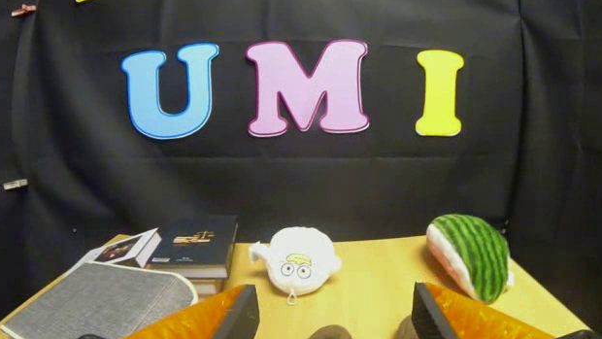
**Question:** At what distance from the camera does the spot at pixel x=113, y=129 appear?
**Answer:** roughly 936mm

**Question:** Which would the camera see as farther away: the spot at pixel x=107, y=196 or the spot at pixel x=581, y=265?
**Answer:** the spot at pixel x=107, y=196

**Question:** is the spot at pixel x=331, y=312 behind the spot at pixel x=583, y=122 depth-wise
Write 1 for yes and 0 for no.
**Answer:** 0

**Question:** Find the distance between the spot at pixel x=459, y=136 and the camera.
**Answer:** roughly 965mm

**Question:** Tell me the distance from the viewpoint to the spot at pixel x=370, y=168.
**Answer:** roughly 986mm

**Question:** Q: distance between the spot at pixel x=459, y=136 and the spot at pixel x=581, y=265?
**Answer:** roughly 664mm

